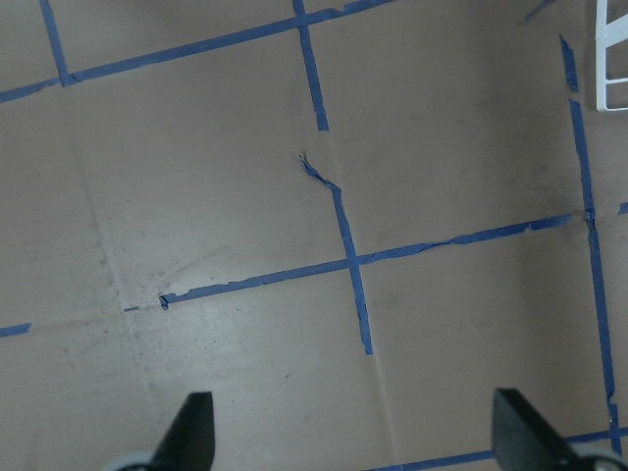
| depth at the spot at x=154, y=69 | 44.3 cm. |
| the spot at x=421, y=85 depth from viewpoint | 43.3 cm. |
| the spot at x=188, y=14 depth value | 43.3 cm. |
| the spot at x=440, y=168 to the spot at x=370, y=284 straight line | 13.5 cm. |
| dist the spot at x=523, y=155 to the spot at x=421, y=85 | 12.0 cm. |
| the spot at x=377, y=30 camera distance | 42.7 cm. |
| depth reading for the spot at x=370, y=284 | 46.6 cm. |
